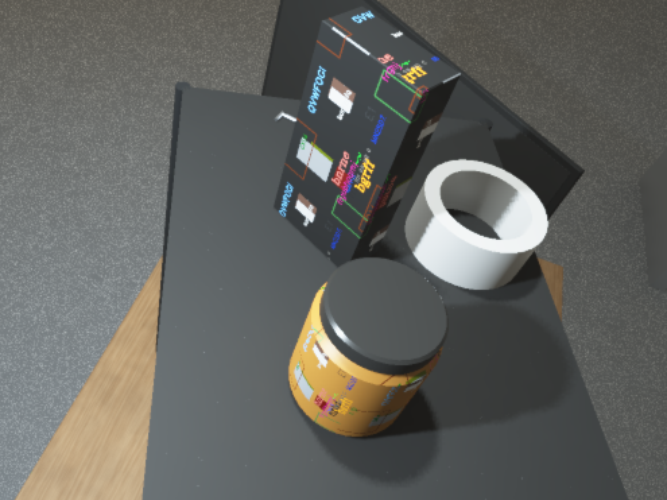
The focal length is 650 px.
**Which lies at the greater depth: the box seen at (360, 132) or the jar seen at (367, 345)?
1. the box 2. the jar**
1

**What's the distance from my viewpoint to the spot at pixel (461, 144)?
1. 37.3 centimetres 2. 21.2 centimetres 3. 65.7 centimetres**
3

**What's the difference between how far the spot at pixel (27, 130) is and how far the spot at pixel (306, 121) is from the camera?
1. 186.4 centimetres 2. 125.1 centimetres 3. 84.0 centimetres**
1

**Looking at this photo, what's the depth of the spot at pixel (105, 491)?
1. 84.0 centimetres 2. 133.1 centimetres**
1

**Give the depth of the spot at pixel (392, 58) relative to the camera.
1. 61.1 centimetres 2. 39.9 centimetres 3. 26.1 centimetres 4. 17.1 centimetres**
2

